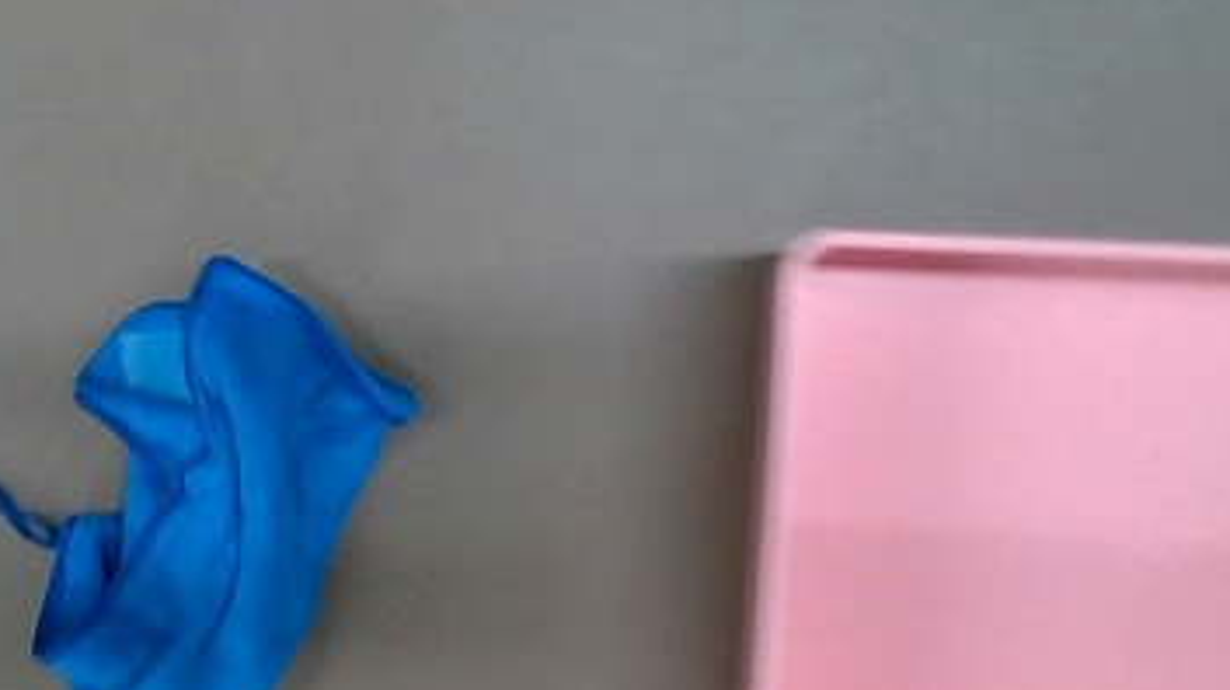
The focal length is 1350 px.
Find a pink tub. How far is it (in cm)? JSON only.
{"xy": [1165, 649], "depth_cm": 51.0}
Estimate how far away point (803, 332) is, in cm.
50.3
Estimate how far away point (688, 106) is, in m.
0.492
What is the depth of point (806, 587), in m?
0.520
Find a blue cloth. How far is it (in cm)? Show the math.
Location: (249, 416)
Edge pixels: (53, 669), (344, 344)
Apparent size = sqrt((344 - 53)^2 + (669 - 344)^2) = 436 px
Real size ≈ 16.5 cm
Distance = focal length * real size / apparent size = 1350 * 16.5 / 436 = 51.1 cm
